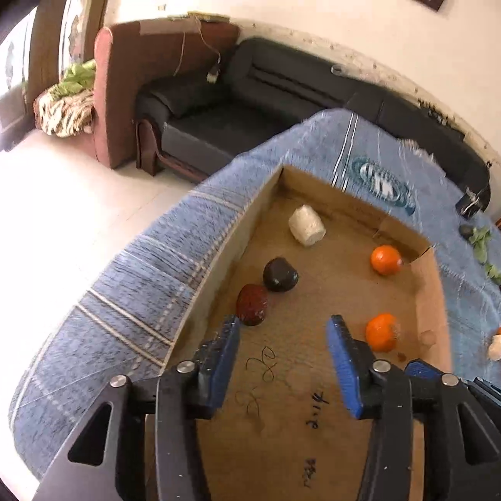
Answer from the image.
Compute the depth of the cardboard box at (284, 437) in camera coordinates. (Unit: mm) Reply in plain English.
The cardboard box at (284, 437) sits 122 mm from the camera.
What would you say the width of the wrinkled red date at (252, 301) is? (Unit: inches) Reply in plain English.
For the wrinkled red date at (252, 301), the width is 0.9 in.
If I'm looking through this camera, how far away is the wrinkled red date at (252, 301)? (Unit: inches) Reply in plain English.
Looking through the camera, the wrinkled red date at (252, 301) is about 6.3 in away.
